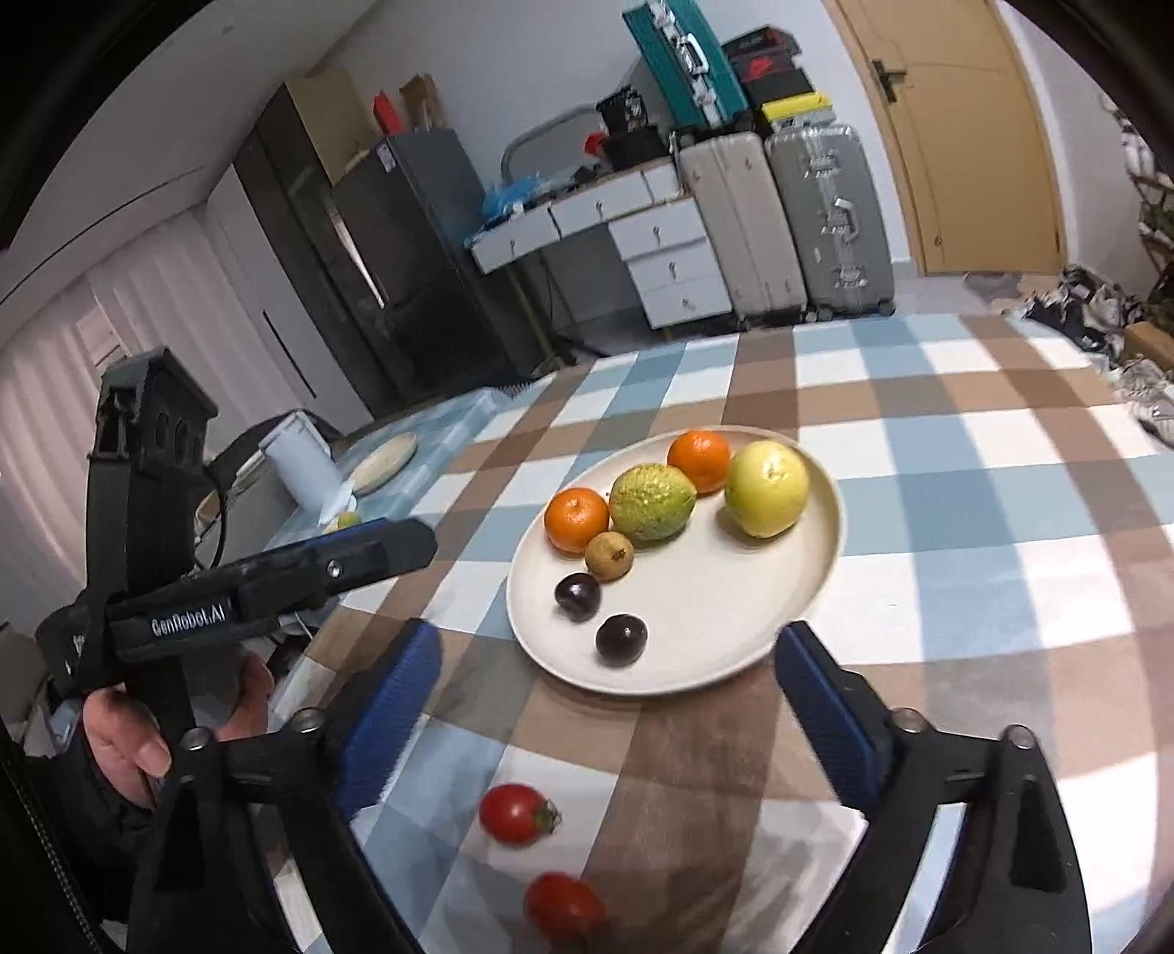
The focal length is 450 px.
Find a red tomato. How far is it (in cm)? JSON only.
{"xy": [515, 813], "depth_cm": 15.3}
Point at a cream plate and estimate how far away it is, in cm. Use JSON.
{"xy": [715, 594], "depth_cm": 23.2}
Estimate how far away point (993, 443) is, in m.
0.218
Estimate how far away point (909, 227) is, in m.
1.406
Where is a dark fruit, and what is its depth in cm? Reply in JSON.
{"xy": [621, 637], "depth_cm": 20.6}
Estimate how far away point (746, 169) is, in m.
1.165
